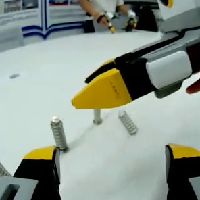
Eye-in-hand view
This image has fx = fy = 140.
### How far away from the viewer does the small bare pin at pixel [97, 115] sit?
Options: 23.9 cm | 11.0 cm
23.9 cm

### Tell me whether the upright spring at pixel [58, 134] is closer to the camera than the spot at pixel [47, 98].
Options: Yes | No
Yes

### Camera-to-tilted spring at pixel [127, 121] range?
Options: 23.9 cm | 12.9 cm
23.9 cm

